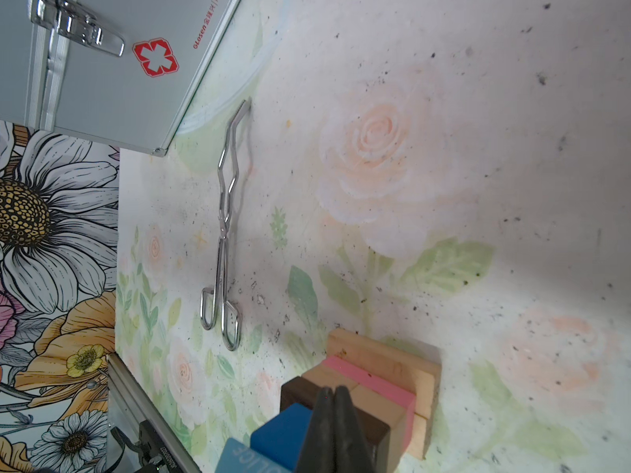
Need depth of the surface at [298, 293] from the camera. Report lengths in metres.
0.224 metres

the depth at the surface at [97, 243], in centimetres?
54.9 centimetres

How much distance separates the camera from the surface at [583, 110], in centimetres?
11.2 centimetres

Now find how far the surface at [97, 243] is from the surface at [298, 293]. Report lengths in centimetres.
52.4 centimetres

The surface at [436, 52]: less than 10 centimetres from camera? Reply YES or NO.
NO

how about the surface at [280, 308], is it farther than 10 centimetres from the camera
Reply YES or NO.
YES

